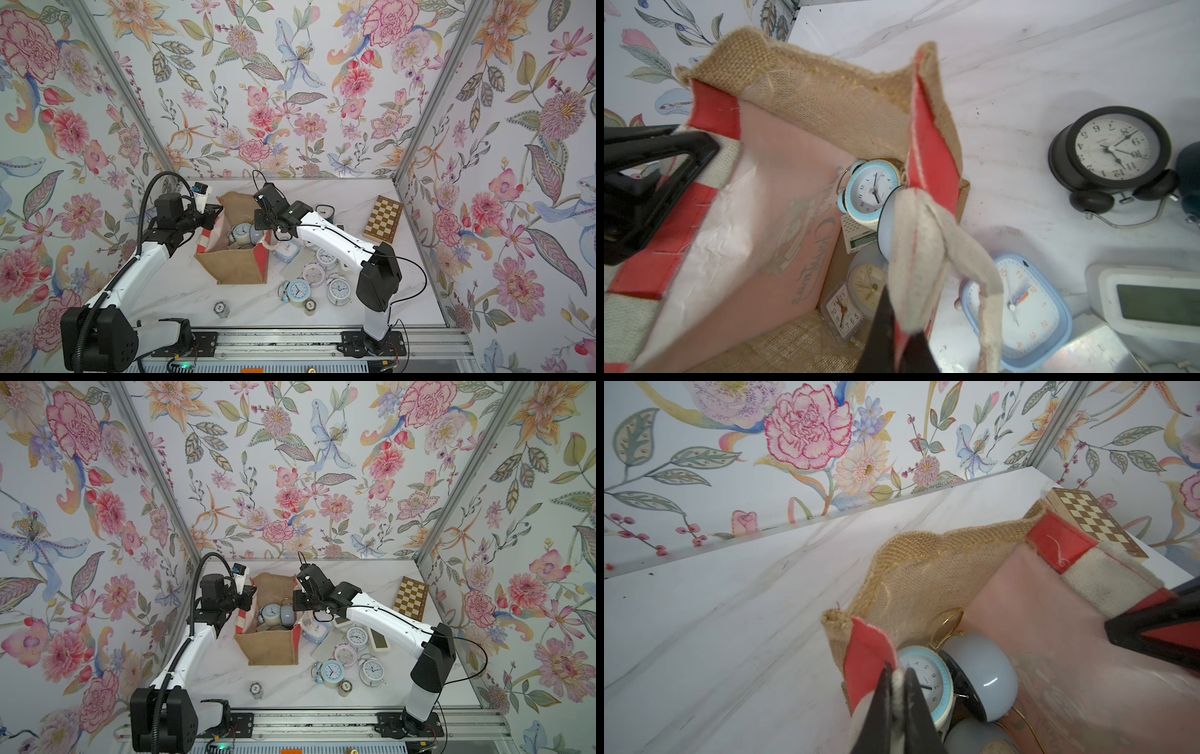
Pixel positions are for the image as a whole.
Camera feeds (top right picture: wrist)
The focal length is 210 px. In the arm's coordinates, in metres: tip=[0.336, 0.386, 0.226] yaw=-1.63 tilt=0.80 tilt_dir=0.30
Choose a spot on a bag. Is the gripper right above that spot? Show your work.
Bag: at (813, 97)
Where the gripper would land: (948, 261)
Offset right in the picture ≈ -0.054 m
Offset up in the picture ≈ 0.107 m
Picture right, in the arm's axes = (cos(yaw), sin(yaw)) = (cos(-1.63), sin(-1.63)) = (-0.059, -0.998)
Picture up, in the arm's axes = (-sin(yaw), cos(yaw)) = (0.998, -0.059)
Move = offset right × picture right + offset up × picture up = -0.054 × (-0.059, -0.998) + 0.107 × (0.998, -0.059) = (0.110, 0.048) m
Target = tip + move = (0.336, 0.386) + (0.110, 0.048) = (0.446, 0.434) m
Length of the move = √(0.110² + 0.048²) = 0.120 m
Lined up (within 0.02 m)? 0.120 ≥ 0.02, so no
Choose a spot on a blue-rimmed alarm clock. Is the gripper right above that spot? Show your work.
Blue-rimmed alarm clock: at (871, 190)
Where the gripper would land: (948, 261)
Offset right in the picture ≈ -0.070 m
Offset up in the picture ≈ 0.075 m
Picture right, in the arm's axes = (cos(yaw), sin(yaw)) = (cos(-1.63), sin(-1.63)) = (-0.059, -0.998)
Picture up, in the arm's axes = (-sin(yaw), cos(yaw)) = (0.998, -0.059)
Move = offset right × picture right + offset up × picture up = -0.070 × (-0.059, -0.998) + 0.075 × (0.998, -0.059) = (0.079, 0.065) m
Target = tip + move = (0.336, 0.386) + (0.079, 0.065) = (0.415, 0.451) m
Length of the move = √(0.079² + 0.065²) = 0.102 m
Lined up (within 0.02 m)? 0.102 ≥ 0.02, so no
